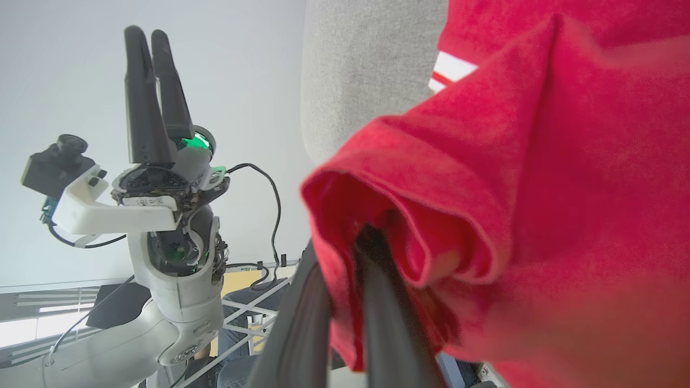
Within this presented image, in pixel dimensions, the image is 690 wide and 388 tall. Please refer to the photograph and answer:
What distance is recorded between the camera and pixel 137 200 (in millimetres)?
173

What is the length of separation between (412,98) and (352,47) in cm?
11.7

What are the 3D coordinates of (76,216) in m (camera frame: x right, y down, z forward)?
(-0.174, 0.016, 0.164)

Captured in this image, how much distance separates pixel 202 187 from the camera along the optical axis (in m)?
0.193

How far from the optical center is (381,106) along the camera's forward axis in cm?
22.3

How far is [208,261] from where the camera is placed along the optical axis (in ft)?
0.786

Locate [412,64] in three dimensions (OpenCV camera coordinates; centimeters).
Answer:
(4.8, -8.9, 18.3)

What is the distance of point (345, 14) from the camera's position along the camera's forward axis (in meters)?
0.273

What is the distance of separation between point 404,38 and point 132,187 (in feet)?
0.710

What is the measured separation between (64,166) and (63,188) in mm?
17

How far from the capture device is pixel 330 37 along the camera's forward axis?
1.023 feet

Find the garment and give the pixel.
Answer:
[539,188]

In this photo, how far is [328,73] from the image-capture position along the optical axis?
331mm

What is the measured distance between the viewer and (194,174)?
19.4 cm
